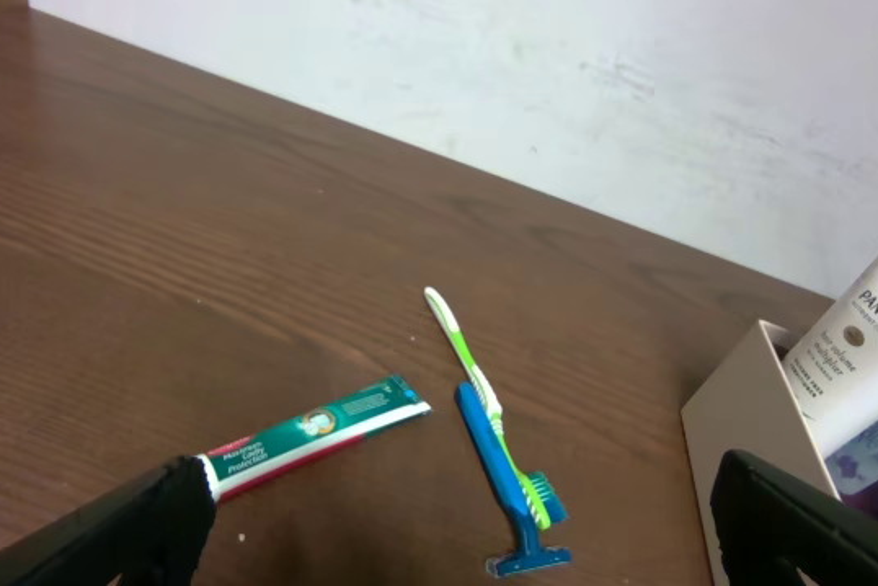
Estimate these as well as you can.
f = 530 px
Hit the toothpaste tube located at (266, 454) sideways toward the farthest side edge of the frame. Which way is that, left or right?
right
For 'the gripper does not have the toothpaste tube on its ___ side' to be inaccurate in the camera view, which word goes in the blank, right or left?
left
